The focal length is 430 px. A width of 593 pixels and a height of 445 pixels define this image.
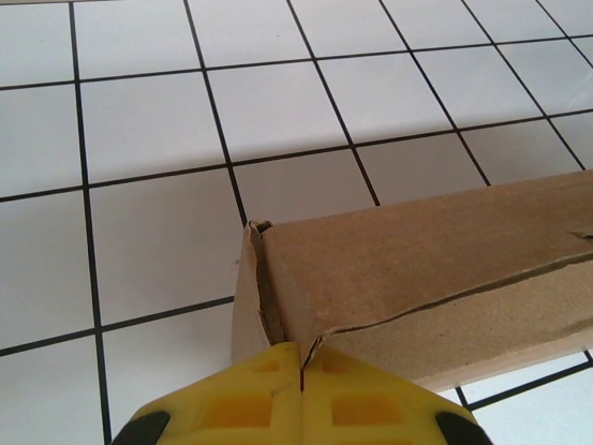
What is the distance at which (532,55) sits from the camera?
0.43m

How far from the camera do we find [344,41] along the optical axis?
39.9cm

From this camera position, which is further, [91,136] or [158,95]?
[158,95]

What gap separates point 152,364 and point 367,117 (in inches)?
9.79

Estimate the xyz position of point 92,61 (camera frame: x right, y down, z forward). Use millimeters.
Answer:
(-166, -131, 339)

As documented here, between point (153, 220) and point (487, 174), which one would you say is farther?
point (487, 174)

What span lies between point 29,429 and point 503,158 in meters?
0.38

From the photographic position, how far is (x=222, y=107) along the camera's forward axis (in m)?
0.34

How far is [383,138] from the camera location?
1.142ft

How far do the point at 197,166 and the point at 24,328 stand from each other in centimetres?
14.8

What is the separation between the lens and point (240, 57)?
0.37 m

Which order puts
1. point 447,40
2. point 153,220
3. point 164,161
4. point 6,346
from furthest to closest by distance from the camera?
1. point 447,40
2. point 164,161
3. point 153,220
4. point 6,346

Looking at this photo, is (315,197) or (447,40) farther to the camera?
(447,40)

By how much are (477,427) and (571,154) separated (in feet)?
1.28

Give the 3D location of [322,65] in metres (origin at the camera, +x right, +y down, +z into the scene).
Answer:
(0.023, -0.141, 0.378)

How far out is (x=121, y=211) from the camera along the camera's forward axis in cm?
28.1

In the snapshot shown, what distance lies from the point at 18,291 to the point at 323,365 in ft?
0.78

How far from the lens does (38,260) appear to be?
10.14 inches

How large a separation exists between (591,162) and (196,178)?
0.34 meters

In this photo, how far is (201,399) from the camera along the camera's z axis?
6.9 cm

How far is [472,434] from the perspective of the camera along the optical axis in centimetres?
6.0

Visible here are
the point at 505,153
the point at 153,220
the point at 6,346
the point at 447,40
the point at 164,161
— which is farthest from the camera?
the point at 447,40

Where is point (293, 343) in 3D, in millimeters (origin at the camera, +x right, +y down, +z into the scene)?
(-1, 26, 92)
